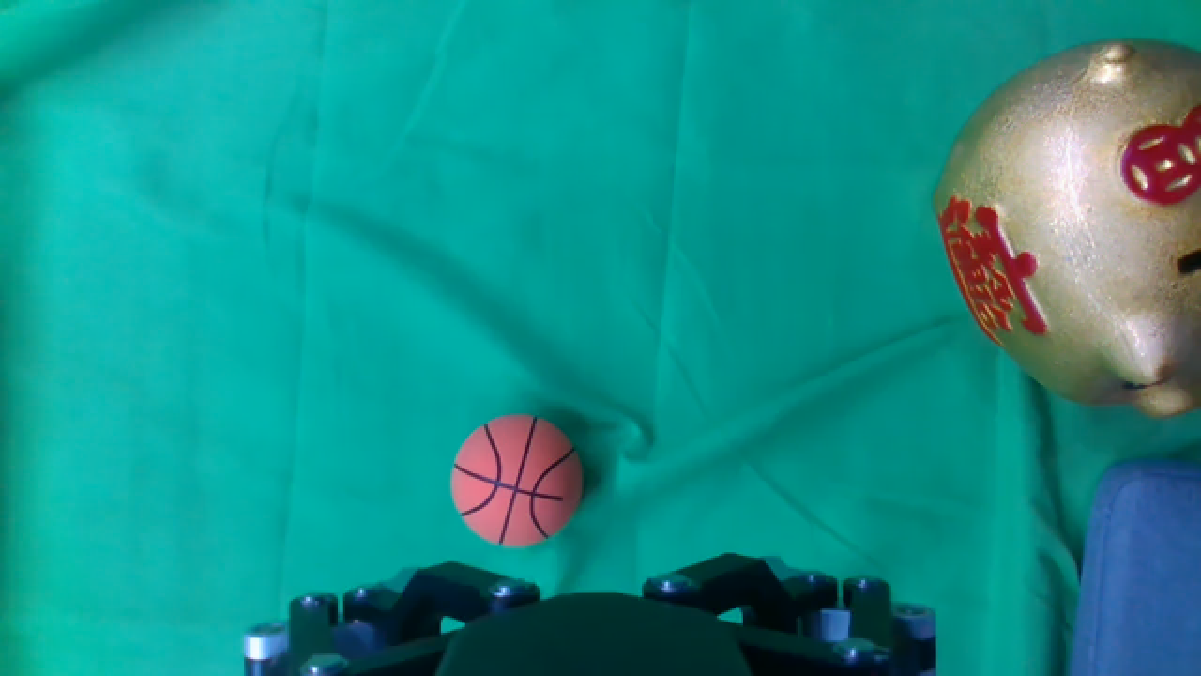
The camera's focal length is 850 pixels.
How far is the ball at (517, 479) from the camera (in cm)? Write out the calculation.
True span ~ 5.7 cm
Edges: (517, 415), (517, 547)
Apparent span = 547 - 415 = 132 px
Depth = focal length * true span / apparent span = 850 * 5.7 / 132 = 36.7 cm
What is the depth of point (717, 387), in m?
0.42
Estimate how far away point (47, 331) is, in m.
0.41
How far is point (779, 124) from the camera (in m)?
0.42
